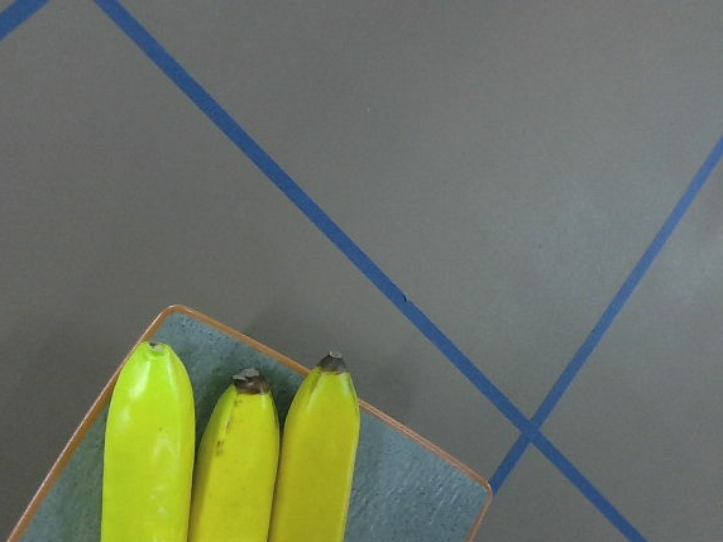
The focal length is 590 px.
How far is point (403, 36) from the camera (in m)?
0.388
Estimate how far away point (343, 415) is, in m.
0.278
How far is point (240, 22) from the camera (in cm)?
35.1
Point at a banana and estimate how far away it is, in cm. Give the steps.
Location: (322, 422)
Edge pixels: (279, 476), (350, 486)
Apparent size = √((350 − 279)² + (486 − 476)²) = 72 px
Actual size ≈ 3.5 cm
Distance = focal length × actual size / apparent size = 590 × 3.5 / 72 = 28.7 cm
